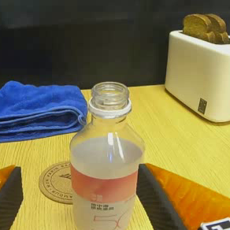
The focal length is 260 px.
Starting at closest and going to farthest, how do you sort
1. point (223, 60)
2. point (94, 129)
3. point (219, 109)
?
point (94, 129) → point (223, 60) → point (219, 109)

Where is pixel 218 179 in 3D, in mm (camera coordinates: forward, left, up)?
(345, -154, -114)

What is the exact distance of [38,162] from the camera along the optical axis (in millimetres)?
375

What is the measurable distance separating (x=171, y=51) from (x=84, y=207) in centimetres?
48.0

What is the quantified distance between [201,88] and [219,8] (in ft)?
0.985

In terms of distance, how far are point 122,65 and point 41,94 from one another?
23.1cm

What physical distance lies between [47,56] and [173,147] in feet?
1.217

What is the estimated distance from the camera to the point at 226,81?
43.4 centimetres

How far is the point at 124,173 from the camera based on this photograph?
0.186 m

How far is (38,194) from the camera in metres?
0.314

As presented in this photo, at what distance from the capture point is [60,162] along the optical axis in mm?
377

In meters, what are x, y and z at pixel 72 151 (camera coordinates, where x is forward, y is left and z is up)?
(0.190, 0.031, -0.032)

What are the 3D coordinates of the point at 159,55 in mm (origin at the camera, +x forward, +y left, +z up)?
(627, -117, 168)

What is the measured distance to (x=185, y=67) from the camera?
53.0cm

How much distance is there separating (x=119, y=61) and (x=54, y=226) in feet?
1.532

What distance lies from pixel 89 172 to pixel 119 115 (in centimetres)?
5.2

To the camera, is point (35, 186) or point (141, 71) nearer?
point (35, 186)

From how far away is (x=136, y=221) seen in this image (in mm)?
281

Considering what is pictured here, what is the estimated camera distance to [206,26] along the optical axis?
46.7 centimetres

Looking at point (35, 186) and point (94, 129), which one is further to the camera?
point (35, 186)

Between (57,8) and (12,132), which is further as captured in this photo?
(57,8)

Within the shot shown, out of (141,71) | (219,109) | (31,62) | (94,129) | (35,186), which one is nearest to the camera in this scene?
(94,129)

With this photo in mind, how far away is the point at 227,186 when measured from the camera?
0.329 meters
